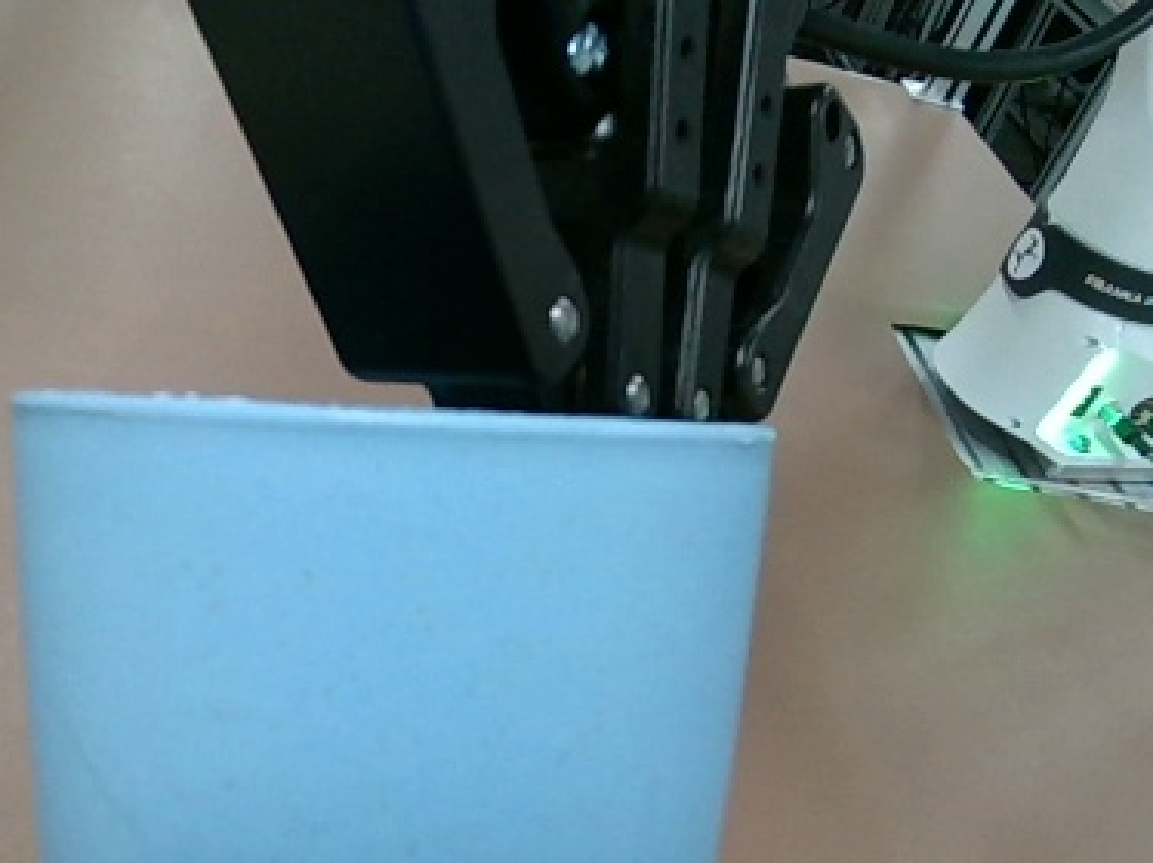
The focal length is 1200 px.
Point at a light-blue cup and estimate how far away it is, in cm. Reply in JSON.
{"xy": [386, 676], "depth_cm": 10.0}
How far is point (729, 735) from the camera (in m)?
0.125
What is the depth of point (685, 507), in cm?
10.7
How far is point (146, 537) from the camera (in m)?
0.102
